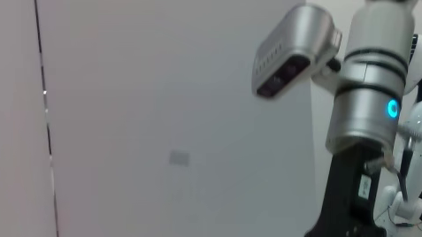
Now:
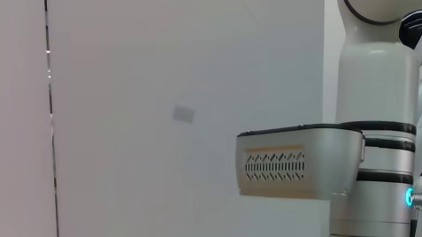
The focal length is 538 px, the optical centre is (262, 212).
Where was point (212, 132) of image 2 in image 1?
[207, 172]
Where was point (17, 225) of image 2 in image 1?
out of view
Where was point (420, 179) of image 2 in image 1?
[419, 200]
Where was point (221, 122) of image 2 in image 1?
[216, 163]
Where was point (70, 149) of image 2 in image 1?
[70, 196]
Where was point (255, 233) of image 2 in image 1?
out of view
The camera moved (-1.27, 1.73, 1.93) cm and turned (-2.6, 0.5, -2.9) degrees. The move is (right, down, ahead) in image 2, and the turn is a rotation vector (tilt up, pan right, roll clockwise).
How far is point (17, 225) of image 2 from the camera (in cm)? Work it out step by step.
Match in image 1: out of view, so can't triangulate
Depth ≈ 72.6 cm
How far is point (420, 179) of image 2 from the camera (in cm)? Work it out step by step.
Match in image 1: (419, 200)
Lens distortion: small
Without the rotation = (419, 200) rotated by (2.6, -0.5, 2.9) degrees = (415, 183)
Parallax in x = 415 - 420 = -5 px, too small to triangulate
Depth ≈ 174.0 cm
